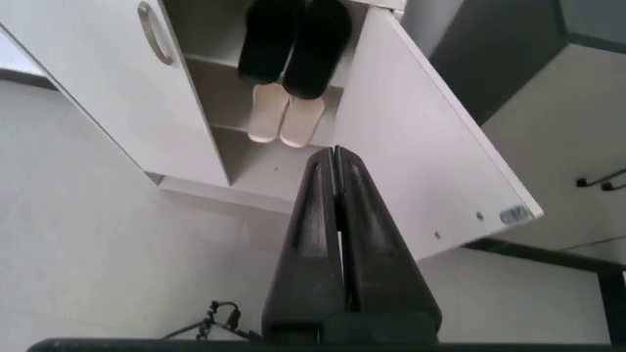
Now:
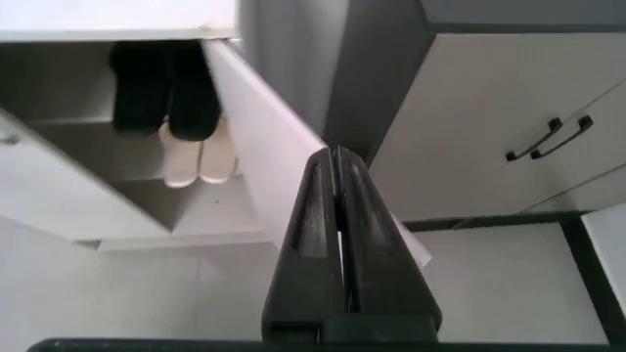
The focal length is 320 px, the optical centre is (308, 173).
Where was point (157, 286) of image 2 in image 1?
[203, 232]
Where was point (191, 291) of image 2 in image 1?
[231, 245]
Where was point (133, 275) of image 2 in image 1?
[184, 216]
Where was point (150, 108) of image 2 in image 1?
[271, 61]
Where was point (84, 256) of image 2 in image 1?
[143, 190]
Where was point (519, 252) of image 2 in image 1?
[549, 292]
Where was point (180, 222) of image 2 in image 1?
[241, 177]
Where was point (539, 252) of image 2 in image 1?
[569, 298]
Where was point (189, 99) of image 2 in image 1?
[306, 62]
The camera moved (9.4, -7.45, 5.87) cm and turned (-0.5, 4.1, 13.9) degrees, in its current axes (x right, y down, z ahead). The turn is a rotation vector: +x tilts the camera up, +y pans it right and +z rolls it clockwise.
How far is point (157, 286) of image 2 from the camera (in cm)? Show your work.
Same point in image 1: (203, 232)
Lens distortion: small
Without the rotation = (203, 232) rotated by (0.5, -4.1, -13.9) degrees = (195, 257)
Shift in x = 195 - 157 = 38 px
Pixels from centre = 195 - 308 = -113 px
Depth = (focal length × move right - pixels from centre × move ahead) / shift = (320 × 9.4 - (-113) × 5.87) / 38 = (3008 - (-663.31)) / 38 = 3671.31 / 38 = 96.6 cm
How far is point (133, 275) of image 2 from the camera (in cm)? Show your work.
Same point in image 1: (184, 216)
Lens distortion: small
Without the rotation = (184, 216) rotated by (0.5, -4.1, -13.9) degrees = (172, 247)
Shift in x = 172 - 133 = 39 px
Pixels from centre = 172 - 308 = -136 px
Depth = (focal length × move right - pixels from centre × move ahead) / shift = (320 × 9.4 - (-136) × 5.87) / 39 = (3008 - (-798.32)) / 39 = 3806.32 / 39 = 97.6 cm
